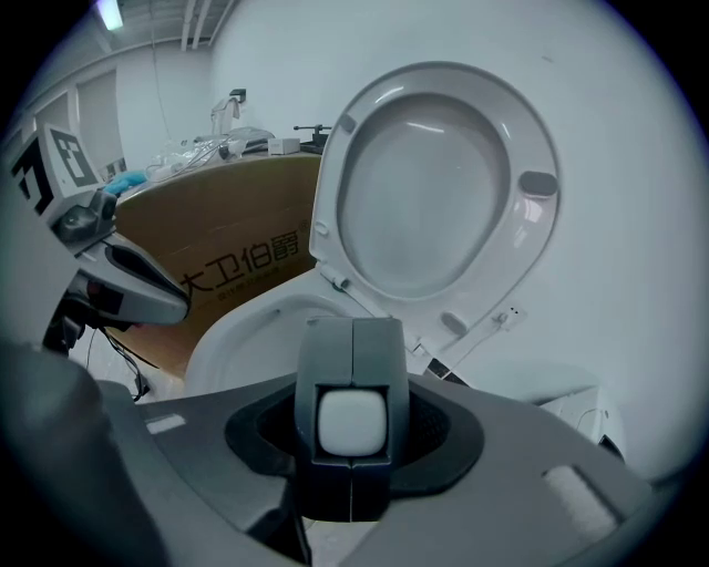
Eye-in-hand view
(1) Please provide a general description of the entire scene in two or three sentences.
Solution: A white toilet with its seat and lid raised stands against a plain white wall, with a grey gripper device in the foreground. To the left is a large brown cardboard box printed with dark Chinese characters, with assorted items and cables visible above it. Another grey device bearing a black-and-white square marker is visible at the left side.
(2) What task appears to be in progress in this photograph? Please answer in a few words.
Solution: Raising or lowering a toilet seat
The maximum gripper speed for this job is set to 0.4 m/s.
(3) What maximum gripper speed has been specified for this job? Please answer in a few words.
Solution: 0.4 m/s
(4) Quick sanity check: the raised seat located at (443, 187) more than 110 millimetres out from the camera? Reply YES or NO.
Solution: YES
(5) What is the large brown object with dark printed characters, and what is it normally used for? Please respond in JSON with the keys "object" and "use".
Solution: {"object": "cardboard box", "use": "packing, storing and transporting goods"}
(6) Which is further off, the spot at (479, 198) or the spot at (445, 225)? Reply in plain English.
Solution: The spot at (445, 225) is deeper.
